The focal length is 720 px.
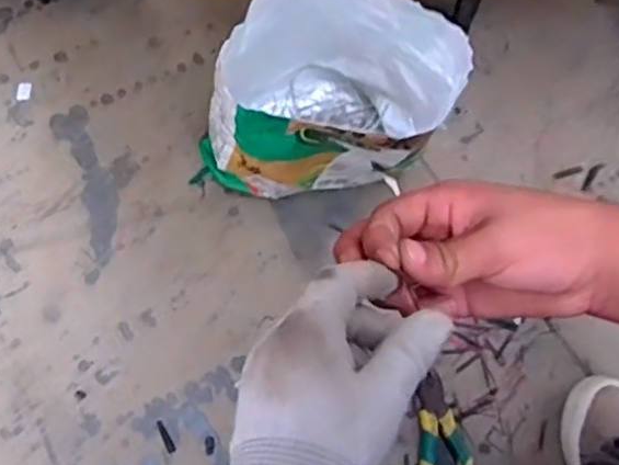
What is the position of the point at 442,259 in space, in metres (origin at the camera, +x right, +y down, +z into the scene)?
(0.067, 0.014, 0.375)

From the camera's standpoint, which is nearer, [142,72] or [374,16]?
[374,16]

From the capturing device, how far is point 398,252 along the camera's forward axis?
368 mm

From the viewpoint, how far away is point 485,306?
1.367 ft

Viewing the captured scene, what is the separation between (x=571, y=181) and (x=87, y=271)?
63.6 centimetres

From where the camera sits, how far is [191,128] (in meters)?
0.972

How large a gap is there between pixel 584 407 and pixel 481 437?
11.9 centimetres

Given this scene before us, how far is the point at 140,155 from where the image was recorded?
0.940 metres

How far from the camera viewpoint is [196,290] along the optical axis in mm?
872

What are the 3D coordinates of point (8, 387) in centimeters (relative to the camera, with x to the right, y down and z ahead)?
(-35.4, 18.2, 80.7)

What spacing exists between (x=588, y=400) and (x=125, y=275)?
0.561 meters

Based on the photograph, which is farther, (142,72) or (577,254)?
(142,72)

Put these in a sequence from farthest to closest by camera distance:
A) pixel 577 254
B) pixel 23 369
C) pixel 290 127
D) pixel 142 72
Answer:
pixel 142 72, pixel 23 369, pixel 290 127, pixel 577 254

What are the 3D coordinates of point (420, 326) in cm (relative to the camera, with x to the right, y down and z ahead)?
(5.3, 4.6, 35.4)

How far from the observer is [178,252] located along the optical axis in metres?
0.889

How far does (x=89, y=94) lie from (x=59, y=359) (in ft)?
1.202

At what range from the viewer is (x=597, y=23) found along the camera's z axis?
108.9 centimetres

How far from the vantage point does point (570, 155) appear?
102.2 centimetres

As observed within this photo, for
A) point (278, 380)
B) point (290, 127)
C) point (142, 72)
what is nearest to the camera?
point (278, 380)

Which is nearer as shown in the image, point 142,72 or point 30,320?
point 30,320

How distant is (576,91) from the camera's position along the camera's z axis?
105.0 cm

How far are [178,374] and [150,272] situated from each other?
133mm

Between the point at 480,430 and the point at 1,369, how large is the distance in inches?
22.30
